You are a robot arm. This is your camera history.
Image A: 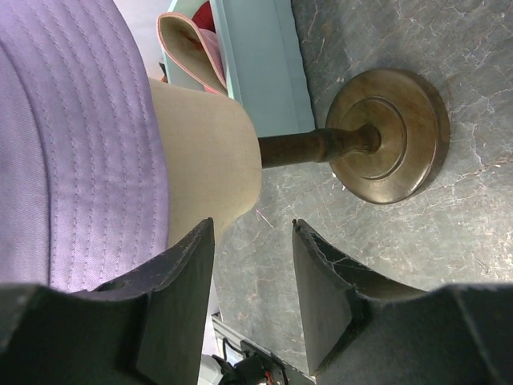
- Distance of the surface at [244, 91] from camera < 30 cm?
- no
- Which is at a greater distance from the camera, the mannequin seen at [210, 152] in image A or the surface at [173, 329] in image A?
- the mannequin seen at [210, 152] in image A
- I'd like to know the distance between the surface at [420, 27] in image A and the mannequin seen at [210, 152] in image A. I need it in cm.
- 26.3 cm
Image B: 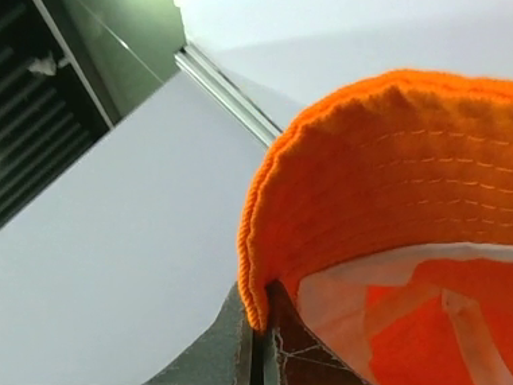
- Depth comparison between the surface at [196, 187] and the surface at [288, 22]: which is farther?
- the surface at [196, 187]
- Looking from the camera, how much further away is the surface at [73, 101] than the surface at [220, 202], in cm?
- 187.7 cm
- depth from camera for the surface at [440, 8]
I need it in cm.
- 34.7 cm
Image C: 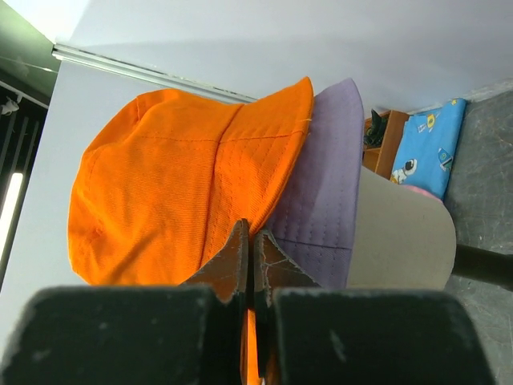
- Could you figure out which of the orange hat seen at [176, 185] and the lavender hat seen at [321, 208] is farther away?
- the orange hat
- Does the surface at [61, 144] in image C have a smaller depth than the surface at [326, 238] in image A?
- no
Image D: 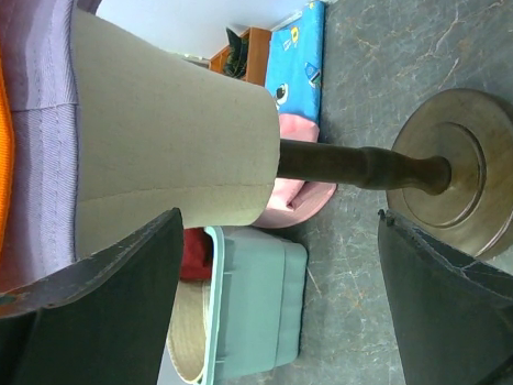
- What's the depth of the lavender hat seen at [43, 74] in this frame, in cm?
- 14.3 cm
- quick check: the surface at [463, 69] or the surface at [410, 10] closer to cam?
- the surface at [463, 69]
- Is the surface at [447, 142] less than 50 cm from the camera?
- yes
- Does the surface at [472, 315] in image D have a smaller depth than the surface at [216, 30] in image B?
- yes
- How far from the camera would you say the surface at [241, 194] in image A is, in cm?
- 22.4 cm
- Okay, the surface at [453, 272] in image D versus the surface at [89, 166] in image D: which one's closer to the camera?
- the surface at [453, 272] in image D
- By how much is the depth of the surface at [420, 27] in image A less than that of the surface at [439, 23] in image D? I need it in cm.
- 9.5 cm
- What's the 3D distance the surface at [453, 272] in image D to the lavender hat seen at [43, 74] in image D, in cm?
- 13.5 cm
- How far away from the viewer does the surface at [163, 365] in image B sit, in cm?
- 75.1 cm
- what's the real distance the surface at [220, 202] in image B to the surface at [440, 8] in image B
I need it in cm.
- 51.1 cm
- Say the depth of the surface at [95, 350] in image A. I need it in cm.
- 4.5 cm
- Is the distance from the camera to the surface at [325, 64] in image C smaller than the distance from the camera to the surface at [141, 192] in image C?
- no
